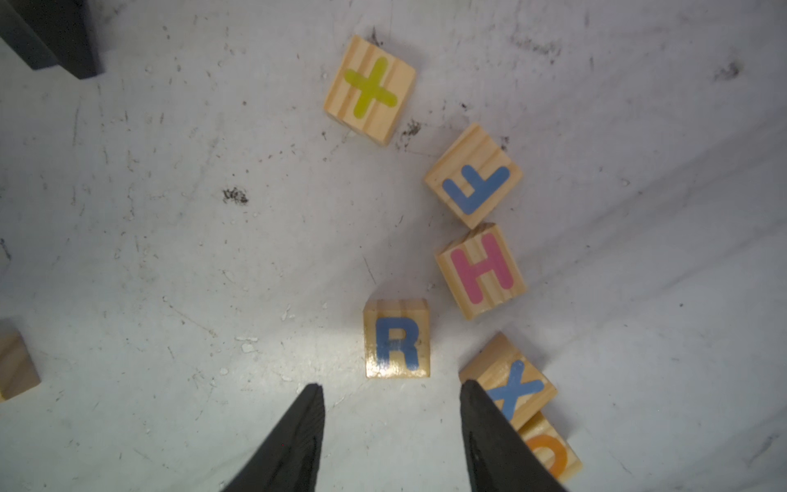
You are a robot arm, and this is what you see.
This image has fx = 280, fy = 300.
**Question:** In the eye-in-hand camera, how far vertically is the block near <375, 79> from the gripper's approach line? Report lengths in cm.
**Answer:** Up: 9.2 centimeters.

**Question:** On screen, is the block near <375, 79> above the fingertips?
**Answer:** Yes.

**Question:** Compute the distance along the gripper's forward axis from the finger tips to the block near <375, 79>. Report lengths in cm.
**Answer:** About 6.4 centimeters.

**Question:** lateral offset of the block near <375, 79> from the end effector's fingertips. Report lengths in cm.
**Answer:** Left: 0.6 centimeters.

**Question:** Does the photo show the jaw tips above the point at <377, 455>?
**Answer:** Yes.

